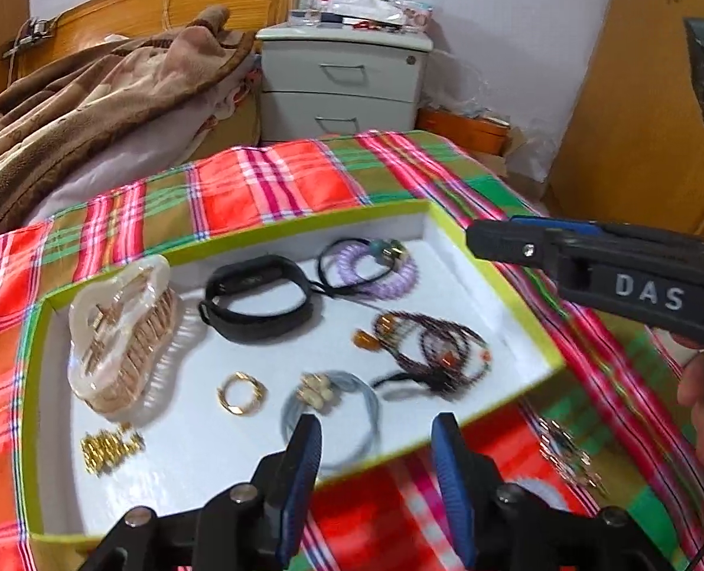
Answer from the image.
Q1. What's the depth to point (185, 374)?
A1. Around 7.0 in.

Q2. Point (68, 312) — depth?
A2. Around 7.2 in.

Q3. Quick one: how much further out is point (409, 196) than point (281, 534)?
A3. Around 10.0 in.

